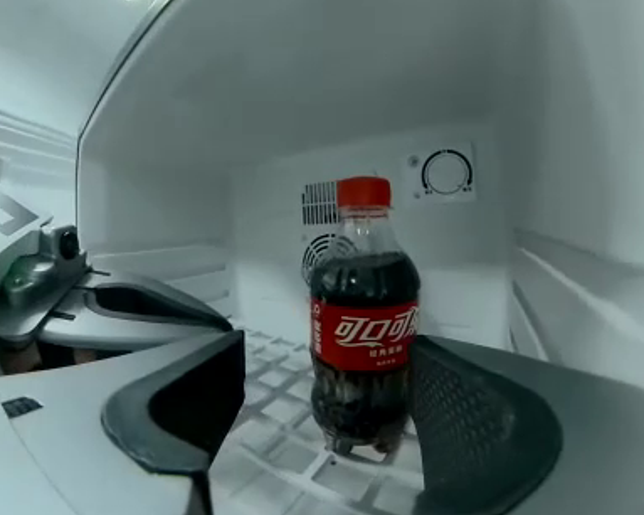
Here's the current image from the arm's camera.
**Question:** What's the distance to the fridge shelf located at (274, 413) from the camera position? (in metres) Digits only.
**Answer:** 0.218

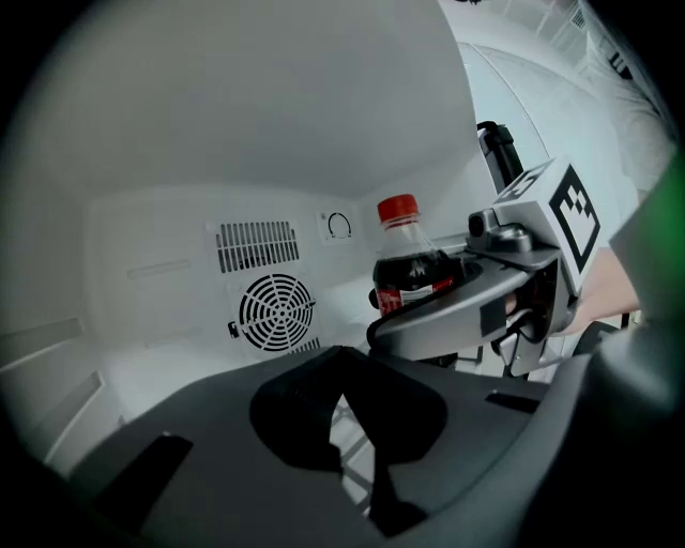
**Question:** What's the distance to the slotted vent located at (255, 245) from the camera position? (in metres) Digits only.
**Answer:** 0.151

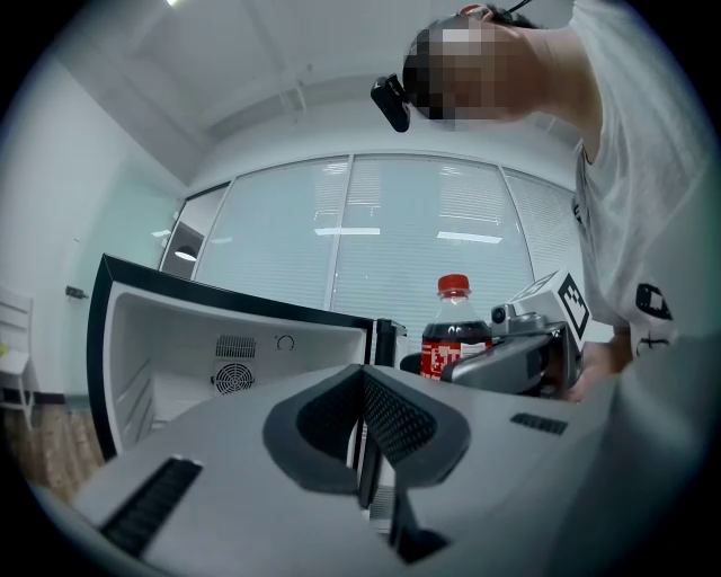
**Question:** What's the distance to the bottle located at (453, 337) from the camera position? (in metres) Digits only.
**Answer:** 0.113

